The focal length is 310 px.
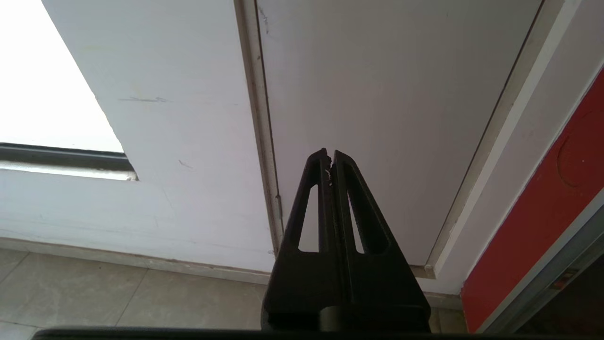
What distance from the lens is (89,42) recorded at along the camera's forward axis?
0.643 metres

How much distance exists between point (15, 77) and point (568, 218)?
4.351 feet

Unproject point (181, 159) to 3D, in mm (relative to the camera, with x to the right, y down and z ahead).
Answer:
(-324, -38, 831)

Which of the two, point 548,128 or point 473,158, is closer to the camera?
point 548,128

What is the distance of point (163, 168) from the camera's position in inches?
33.94

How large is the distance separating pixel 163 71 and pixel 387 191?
0.614 metres

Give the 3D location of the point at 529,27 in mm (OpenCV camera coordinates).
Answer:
(391, -251, 525)

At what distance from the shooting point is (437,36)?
55.7cm

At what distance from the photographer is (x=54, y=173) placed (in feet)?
3.150

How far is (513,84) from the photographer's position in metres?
0.591

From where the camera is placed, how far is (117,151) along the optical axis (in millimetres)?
940

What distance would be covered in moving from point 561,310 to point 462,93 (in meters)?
0.563

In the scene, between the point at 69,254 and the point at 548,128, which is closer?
the point at 548,128

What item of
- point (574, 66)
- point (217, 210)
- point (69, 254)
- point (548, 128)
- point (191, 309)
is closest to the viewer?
point (574, 66)

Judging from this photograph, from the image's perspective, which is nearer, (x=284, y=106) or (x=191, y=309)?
(x=284, y=106)

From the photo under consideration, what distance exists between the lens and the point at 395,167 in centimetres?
77.1

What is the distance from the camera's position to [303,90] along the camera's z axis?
2.199 feet

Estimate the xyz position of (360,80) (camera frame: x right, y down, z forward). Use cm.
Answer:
(12.1, -19.2, 63.5)

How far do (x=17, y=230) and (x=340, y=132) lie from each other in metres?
1.386

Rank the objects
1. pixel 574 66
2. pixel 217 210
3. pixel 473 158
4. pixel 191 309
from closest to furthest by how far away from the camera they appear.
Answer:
pixel 574 66, pixel 473 158, pixel 217 210, pixel 191 309

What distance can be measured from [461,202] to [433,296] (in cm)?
44.5

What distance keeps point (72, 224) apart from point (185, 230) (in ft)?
1.527

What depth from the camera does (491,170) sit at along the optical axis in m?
0.696
